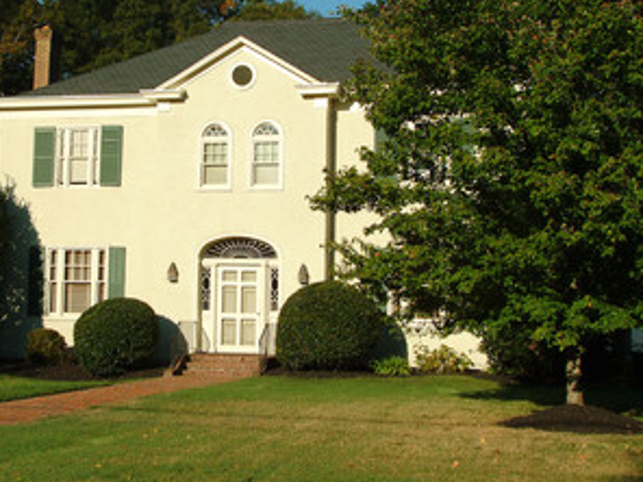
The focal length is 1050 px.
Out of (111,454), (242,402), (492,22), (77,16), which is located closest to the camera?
(111,454)

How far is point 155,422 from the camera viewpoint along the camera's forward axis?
544 inches

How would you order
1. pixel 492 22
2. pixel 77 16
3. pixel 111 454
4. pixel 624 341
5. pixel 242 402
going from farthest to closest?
pixel 77 16 → pixel 624 341 → pixel 242 402 → pixel 492 22 → pixel 111 454

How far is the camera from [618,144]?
1285cm

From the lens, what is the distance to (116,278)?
24.7 meters

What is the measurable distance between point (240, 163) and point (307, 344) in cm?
479

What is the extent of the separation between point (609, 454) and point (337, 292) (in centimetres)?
1071

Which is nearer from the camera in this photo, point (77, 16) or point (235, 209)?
point (235, 209)

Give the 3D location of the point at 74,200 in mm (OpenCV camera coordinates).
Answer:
(-5997, -976, 25170)

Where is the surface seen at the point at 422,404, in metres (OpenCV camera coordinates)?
(1.51, 2.46, 16.01)

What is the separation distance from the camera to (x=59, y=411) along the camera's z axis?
15.3 meters

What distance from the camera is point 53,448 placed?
11.3m

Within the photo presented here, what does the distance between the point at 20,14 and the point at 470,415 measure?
30.2 metres

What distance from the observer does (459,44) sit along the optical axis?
1315 cm

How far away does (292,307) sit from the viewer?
71.7 feet

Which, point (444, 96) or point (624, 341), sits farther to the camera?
point (624, 341)

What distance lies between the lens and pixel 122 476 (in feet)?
31.3

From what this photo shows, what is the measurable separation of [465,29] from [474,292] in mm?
3310

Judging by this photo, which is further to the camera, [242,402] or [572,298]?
[242,402]

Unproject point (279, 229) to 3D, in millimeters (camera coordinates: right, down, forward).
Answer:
(-953, -270, 23382)

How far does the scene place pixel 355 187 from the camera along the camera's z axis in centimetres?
1433

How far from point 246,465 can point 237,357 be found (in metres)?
12.4

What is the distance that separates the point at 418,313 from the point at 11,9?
28378 mm
